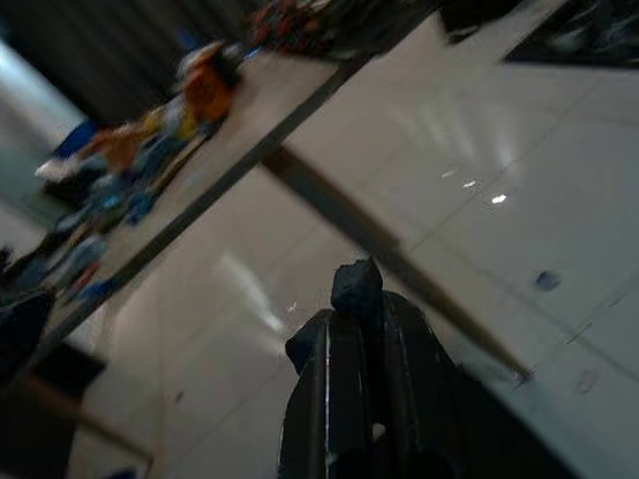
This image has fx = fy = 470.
Where along the depth axis is the spot at pixel (x=90, y=283), counting from the camera, in mm? Reply in plain English. -> Roughly 629 mm from the viewpoint.
Need depth of the spot at pixel (x=201, y=150) from the camera. In mm, please. Reply in plain English. -> Close to 729 mm.
Camera-to-spot at pixel (x=351, y=403) range, in mm? Reply in plain English. -> About 73 mm.
